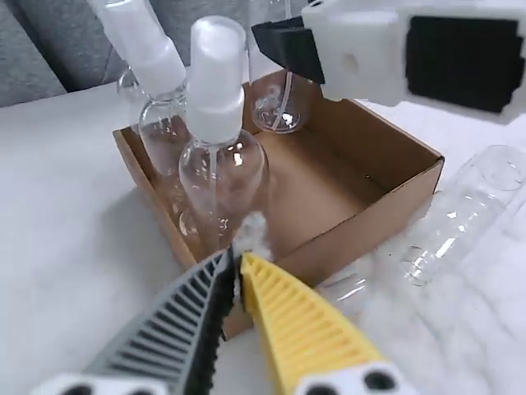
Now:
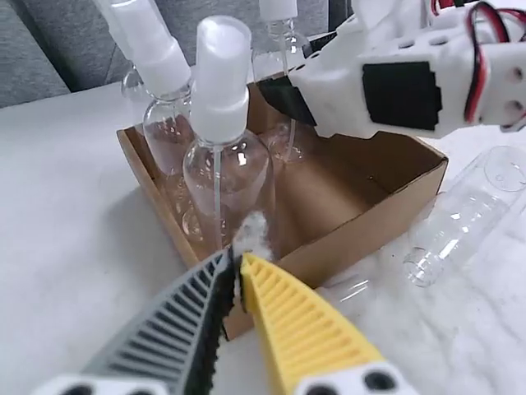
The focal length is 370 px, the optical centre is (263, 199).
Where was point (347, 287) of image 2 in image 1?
[344, 287]
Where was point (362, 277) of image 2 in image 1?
[359, 277]
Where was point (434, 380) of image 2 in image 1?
[431, 379]
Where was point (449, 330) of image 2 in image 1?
[446, 329]
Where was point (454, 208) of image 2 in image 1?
[450, 207]
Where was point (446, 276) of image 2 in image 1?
[443, 275]
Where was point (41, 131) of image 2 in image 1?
[38, 132]
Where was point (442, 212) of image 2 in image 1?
[439, 211]
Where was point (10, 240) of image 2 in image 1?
[7, 242]
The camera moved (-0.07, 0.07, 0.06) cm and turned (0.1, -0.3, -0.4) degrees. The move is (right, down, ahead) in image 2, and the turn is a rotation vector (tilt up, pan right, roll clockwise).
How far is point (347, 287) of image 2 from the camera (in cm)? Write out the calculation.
In image 1: (344, 287)
Lens distortion: small
Corrected for the turn = (344, 287) rotated by (-0.1, 0.3, 0.4) degrees = (345, 288)
Parallax in x = 345 − 347 = -2 px, too small to triangulate
Depth ≈ 23.4 cm
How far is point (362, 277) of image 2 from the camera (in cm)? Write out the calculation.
In image 1: (359, 277)
Lens distortion: small
Corrected for the turn = (359, 277) rotated by (-0.1, 0.3, 0.4) degrees = (361, 278)
Parallax in x = 361 − 362 = -1 px, too small to triangulate
Depth ≈ 23.8 cm
